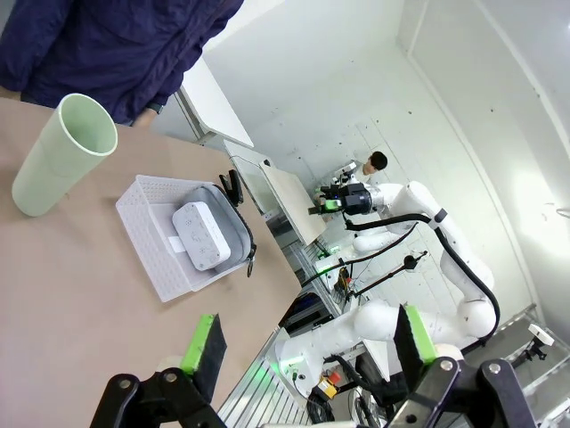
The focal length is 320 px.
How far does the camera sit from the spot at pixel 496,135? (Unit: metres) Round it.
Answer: 2.18 m.
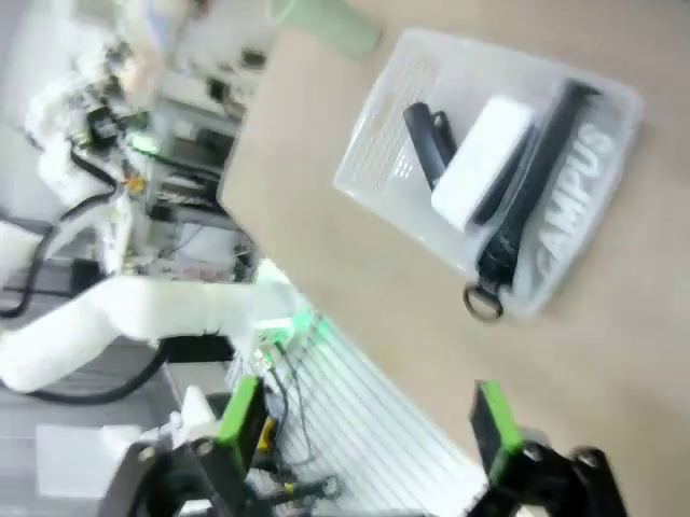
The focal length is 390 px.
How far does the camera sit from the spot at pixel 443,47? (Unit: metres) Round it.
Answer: 0.39 m.
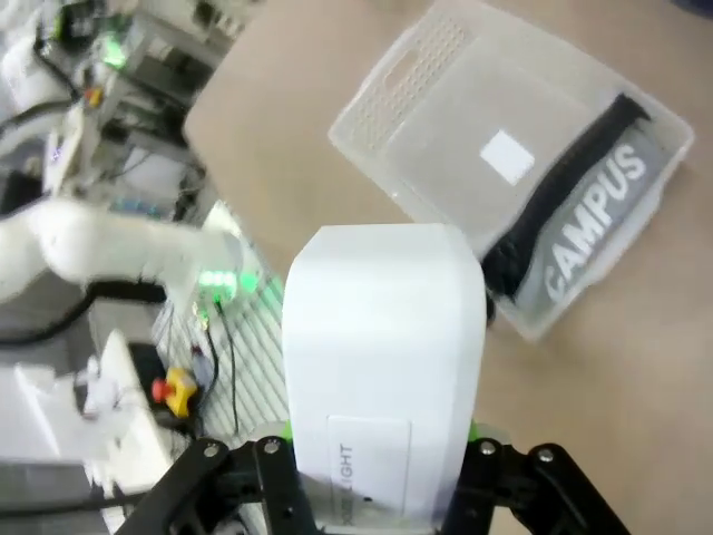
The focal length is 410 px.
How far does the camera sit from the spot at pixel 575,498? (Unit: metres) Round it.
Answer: 0.08 m.
